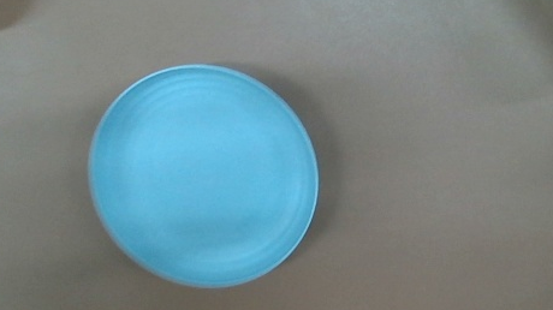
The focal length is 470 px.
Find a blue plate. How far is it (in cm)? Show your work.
Pixel: (204, 170)
Edge pixels: (122, 94), (286, 258)
Apparent span = sqrt((286 - 122)**2 + (258 - 94)**2) = 232 px
Physical span ~ 20.3 cm
Depth = focal length * physical span / apparent span = 470 * 20.3 / 232 = 41.1 cm
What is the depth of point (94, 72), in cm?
39.4
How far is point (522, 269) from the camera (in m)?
0.43
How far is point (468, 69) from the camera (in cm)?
37.3
